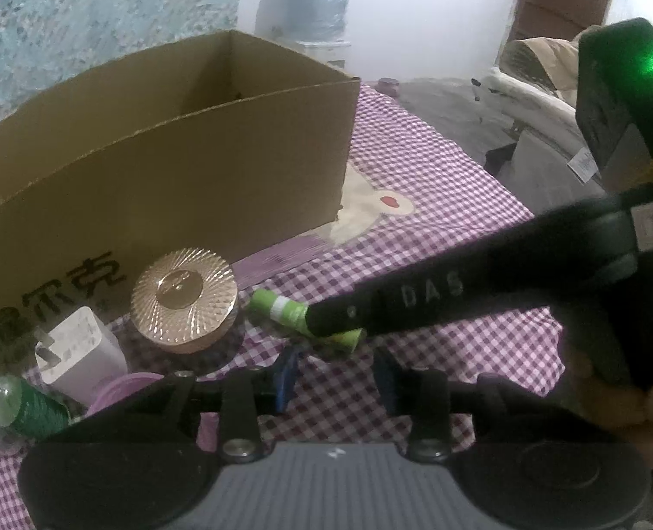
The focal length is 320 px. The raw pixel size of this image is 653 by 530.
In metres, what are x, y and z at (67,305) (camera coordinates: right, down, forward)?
(-0.149, 0.021, 0.138)

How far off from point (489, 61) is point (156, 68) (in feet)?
9.53

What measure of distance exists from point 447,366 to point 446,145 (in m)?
0.27

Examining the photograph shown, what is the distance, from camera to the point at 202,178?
0.15m

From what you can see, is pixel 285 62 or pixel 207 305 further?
pixel 285 62

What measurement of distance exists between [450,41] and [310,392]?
2443 millimetres

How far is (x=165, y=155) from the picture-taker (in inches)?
5.02

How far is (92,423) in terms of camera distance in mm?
54

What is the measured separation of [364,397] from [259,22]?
5.040 ft

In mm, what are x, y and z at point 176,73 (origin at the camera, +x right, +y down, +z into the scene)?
(-157, -200, 265)

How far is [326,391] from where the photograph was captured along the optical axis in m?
0.16

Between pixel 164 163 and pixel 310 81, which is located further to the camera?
pixel 310 81

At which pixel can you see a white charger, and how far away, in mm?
[76,354], 107 mm

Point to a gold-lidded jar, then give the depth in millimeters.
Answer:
(185,295), 137 millimeters

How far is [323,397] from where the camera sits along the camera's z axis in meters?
0.16

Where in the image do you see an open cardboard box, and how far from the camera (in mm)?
(167, 173), 135 mm

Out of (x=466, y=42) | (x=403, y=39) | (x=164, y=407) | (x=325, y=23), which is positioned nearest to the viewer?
(x=164, y=407)

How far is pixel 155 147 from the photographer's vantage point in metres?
0.12

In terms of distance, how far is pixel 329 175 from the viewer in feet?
0.67

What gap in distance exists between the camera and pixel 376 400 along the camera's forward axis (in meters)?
0.16
